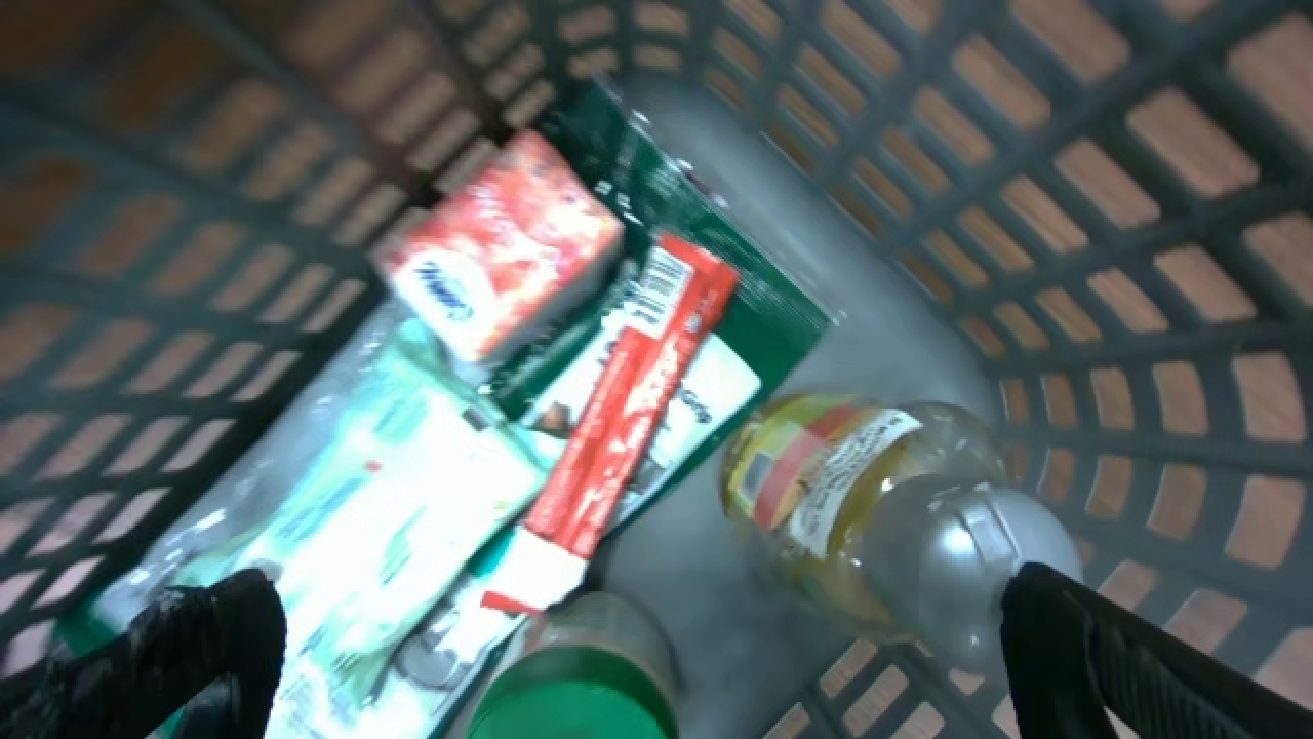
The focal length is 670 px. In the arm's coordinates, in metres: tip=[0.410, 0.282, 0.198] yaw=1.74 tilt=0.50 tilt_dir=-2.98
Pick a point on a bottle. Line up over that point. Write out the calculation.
Bottle: at (872, 557)
Where the gripper would land: (655, 477)
Gap right in the image ≈ 0.045 m
Gap up in the image ≈ -0.003 m
Image right, in the arm's axes = (cos(yaw), sin(yaw)) = (cos(1.74), sin(1.74)) = (-0.168, 0.986)
Image up, in the arm's axes = (-sin(yaw), cos(yaw)) = (-0.986, -0.168)
Move = gap right × image right + gap up × image up = 0.045 × (-0.168, 0.986) + (-0.003) × (-0.986, -0.168) = (-0.005, 0.045) m
New position = tip + move = (0.410, 0.282) + (-0.005, 0.045) = (0.405, 0.327) m
Distance to move = √((-0.005)² + 0.045²) = 0.045 m
Lined up before the move (within 0.02 m)? 0.045 ≥ 0.02, so no
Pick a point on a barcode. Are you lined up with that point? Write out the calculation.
Barcode: at (667, 276)
Where the gripper would land: (655, 477)
Gap right in the image ≈ 0.005 m
Gap up in the image ≈ 0.075 m
Image right, in the arm's axes = (cos(yaw), sin(yaw)) = (cos(1.74), sin(1.74)) = (-0.168, 0.986)
Image up, in the arm's axes = (-sin(yaw), cos(yaw)) = (-0.986, -0.168)
Move = gap right × image right + gap up × image up = 0.005 × (-0.168, 0.986) + 0.075 × (-0.986, -0.168) = (-0.075, -0.008) m
New position = tip + move = (0.410, 0.282) + (-0.075, -0.008) = (0.335, 0.274) m
Distance to move = √((-0.075)² + (-0.008)²) = 0.075 m
Lined up (within 0.02 m)? 0.075 ≥ 0.02, so no
